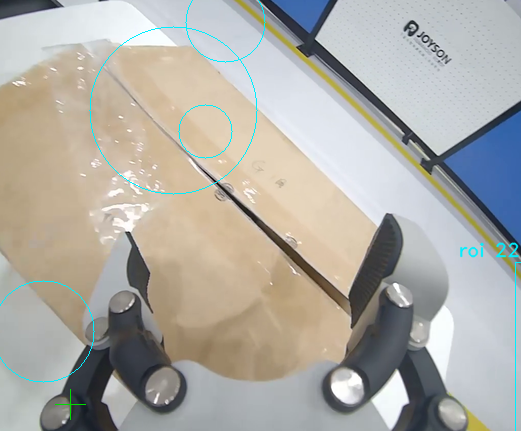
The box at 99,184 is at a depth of 0.155 m.
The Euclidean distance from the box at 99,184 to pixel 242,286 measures 0.111 m.
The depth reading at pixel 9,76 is 0.334 m.
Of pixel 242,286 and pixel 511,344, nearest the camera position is pixel 242,286.
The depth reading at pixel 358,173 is 1.620 m.
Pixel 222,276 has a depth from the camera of 0.159 m.
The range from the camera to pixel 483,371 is 1.348 m.
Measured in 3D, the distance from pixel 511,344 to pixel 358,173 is 1.583 m.
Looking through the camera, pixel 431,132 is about 1.963 m away.
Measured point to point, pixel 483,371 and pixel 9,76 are 2.266 m apart.
